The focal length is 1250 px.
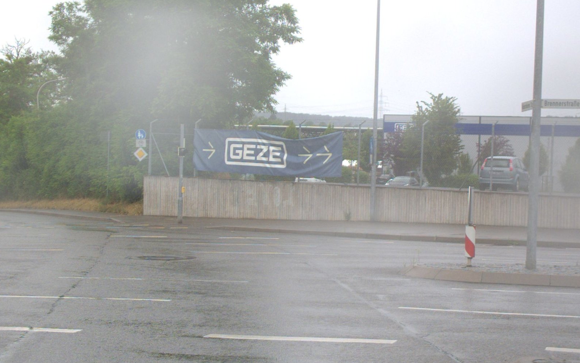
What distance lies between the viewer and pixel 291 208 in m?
42.3

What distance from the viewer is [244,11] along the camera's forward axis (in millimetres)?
51167

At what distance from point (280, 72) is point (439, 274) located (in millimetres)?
30214

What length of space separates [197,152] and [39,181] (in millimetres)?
29495

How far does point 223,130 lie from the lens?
147 ft

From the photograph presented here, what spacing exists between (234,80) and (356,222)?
12268mm

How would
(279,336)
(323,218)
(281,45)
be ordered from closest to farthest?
(279,336) < (323,218) < (281,45)

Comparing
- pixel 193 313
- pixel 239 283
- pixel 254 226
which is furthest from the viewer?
pixel 254 226

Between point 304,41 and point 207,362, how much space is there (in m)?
41.1

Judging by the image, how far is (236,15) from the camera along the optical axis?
4952 cm

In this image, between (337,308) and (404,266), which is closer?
(337,308)

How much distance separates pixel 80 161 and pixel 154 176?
19.1m

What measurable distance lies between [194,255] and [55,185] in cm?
4917

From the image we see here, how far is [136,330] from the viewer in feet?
40.7

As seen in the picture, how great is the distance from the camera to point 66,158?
7016 cm

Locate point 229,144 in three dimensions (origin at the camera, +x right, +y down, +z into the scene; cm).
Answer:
(-217, -132, 4454)

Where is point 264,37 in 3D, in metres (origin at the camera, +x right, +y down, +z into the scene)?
(-1.00, -5.53, 48.14)

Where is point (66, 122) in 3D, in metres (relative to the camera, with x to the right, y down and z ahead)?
(-12.98, -3.38, 72.07)

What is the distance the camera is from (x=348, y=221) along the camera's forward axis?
40182 mm

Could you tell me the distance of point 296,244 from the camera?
2900cm

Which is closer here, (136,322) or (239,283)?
(136,322)

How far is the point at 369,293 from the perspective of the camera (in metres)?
16.6

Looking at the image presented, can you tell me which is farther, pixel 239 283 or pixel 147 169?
pixel 147 169
